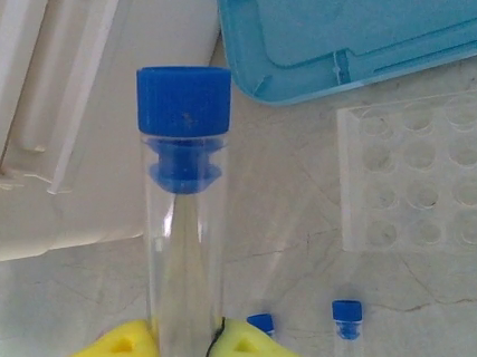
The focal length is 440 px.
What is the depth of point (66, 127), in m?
0.194
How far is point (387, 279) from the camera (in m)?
0.243
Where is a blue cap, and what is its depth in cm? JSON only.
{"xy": [184, 102], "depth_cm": 7.0}
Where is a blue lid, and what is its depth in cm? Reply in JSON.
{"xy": [339, 3], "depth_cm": 26.6}
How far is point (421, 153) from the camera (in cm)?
21.4
